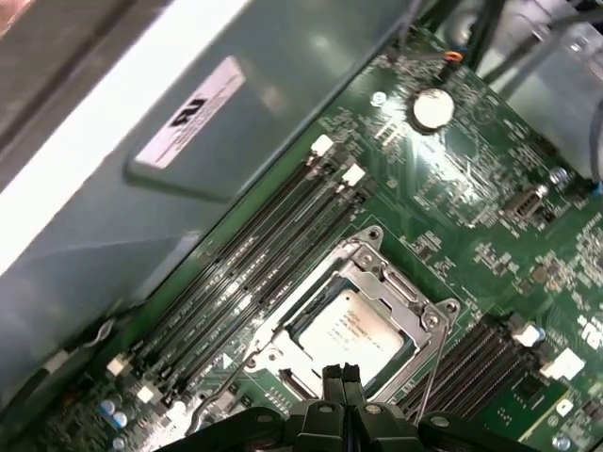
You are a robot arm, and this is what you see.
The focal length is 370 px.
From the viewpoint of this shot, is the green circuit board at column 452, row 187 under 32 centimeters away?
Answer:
Yes.
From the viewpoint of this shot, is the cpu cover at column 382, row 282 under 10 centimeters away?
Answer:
No.
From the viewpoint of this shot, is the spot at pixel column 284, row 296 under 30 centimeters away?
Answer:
Yes.
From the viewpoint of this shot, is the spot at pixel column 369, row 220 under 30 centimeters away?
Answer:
Yes.
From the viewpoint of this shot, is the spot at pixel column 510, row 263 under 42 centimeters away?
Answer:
Yes.
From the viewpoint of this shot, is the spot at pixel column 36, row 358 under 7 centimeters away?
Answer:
No.
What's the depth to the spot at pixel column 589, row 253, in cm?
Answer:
~19.3 centimeters.
